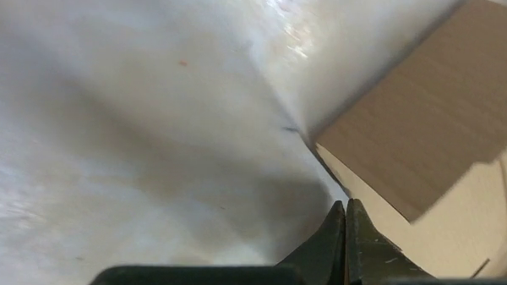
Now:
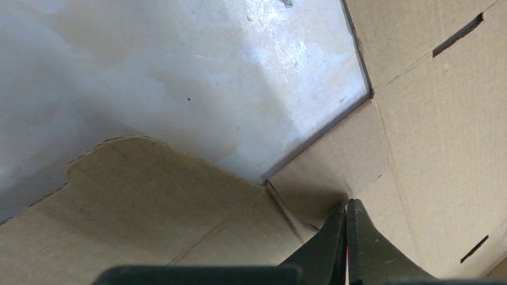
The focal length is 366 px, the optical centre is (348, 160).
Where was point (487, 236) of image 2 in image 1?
[489, 259]
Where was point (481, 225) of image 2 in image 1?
[483, 250]
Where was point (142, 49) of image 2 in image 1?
[190, 187]
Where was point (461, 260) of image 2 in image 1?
hidden
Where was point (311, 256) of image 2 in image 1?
on the gripper
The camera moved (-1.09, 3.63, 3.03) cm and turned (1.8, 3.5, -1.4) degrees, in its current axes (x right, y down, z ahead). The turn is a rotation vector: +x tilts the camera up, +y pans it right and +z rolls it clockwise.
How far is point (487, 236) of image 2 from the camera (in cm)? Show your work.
Same point in image 1: (489, 259)
Lens distortion: small
Corrected for the turn = (489, 259) rotated by (-1.8, -3.5, 1.4) degrees = (462, 272)
Disparity in y = 272 - 236 = 36 px
Pixels from centre = 272 - 160 = 112 px
Depth = (focal length · move down - pixels from centre · move ahead) / disparity = (366 · 3.63 - 112 · 3.03) / 36 = (1328.58 - 339.36) / 36 = 989.22 / 36 = 27.5 cm
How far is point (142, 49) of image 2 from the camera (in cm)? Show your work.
Same point in image 1: (190, 187)
Lens distortion: small
Corrected for the turn = (190, 187) rotated by (-1.8, -3.5, 1.4) degrees = (161, 195)
Disparity in y = 195 - 49 = 146 px
Pixels from centre = 195 - 160 = 35 px
Depth = (focal length · move down - pixels from centre · move ahead) / disparity = (366 · 3.63 - 35 · 3.03) / 146 = (1328.58 - 106.05) / 146 = 1222.53 / 146 = 8.4 cm
